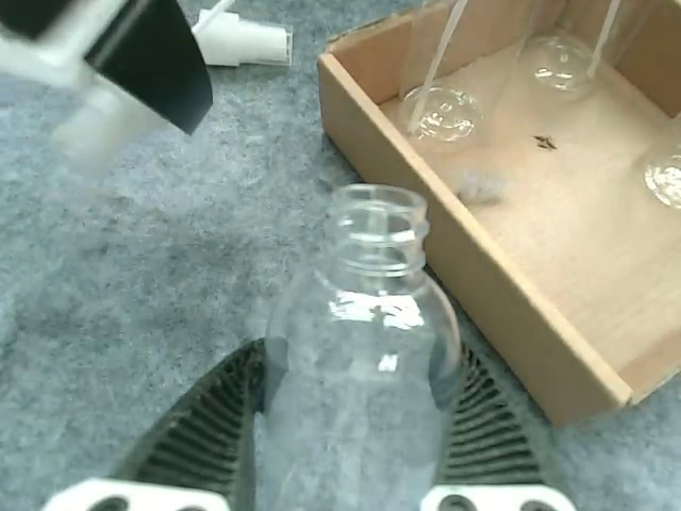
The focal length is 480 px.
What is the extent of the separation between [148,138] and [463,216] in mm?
142

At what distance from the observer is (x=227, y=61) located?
0.726ft

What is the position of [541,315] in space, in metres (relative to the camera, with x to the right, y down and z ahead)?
(0.053, 0.017, 0.136)

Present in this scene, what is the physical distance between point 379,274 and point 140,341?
117 mm

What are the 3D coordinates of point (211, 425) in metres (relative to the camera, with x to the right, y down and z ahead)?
(-0.026, 0.030, 0.087)

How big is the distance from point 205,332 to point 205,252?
32 millimetres

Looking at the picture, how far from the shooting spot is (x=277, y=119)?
21.7 centimetres

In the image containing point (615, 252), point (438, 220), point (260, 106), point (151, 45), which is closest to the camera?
point (151, 45)

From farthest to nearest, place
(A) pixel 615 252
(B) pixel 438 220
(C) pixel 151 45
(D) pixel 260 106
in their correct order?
(D) pixel 260 106 → (A) pixel 615 252 → (B) pixel 438 220 → (C) pixel 151 45

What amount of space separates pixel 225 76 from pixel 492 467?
0.207m

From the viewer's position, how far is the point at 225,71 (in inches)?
9.00

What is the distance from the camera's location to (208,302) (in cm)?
17.7

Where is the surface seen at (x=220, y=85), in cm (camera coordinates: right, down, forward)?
(-6.2, -8.0, 22.4)

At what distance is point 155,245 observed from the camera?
0.186 m

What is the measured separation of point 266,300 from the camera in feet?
0.584

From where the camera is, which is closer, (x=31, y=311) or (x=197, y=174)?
(x=31, y=311)

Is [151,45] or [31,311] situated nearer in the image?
[151,45]

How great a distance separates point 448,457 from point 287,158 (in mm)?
152

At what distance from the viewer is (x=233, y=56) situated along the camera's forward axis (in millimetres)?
219

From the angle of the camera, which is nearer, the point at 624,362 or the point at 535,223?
the point at 624,362

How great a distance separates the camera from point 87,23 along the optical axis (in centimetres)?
8.3

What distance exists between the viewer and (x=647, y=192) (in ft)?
0.681

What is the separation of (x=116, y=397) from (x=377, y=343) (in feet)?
0.379
